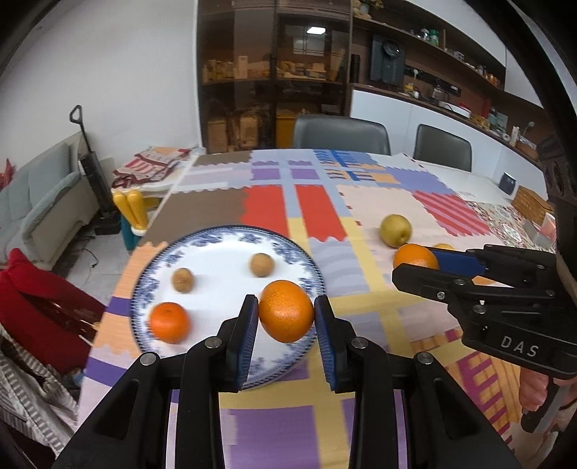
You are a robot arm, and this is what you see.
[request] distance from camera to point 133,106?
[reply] ~108 cm
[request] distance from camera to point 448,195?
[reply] ~46 cm
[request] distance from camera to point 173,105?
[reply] ~116 cm
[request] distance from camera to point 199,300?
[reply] ~22 cm
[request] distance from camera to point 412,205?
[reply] ~40 cm
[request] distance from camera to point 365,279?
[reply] ~25 cm
